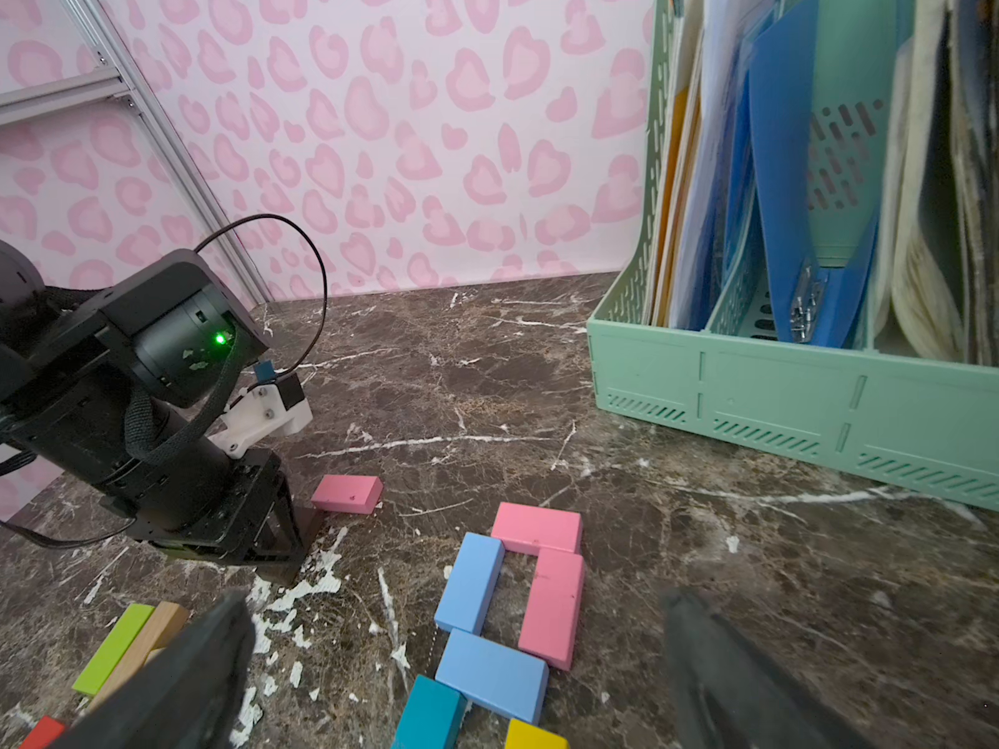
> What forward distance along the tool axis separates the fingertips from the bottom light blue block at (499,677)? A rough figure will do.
roughly 8 cm
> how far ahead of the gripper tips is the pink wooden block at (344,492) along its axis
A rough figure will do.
roughly 23 cm
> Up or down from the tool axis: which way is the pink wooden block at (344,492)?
down
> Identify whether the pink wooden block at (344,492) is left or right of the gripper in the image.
left
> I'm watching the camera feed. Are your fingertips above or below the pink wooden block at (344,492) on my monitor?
below
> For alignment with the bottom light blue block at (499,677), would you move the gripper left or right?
right
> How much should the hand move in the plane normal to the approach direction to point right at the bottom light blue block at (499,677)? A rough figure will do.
right 2 cm, down 16 cm
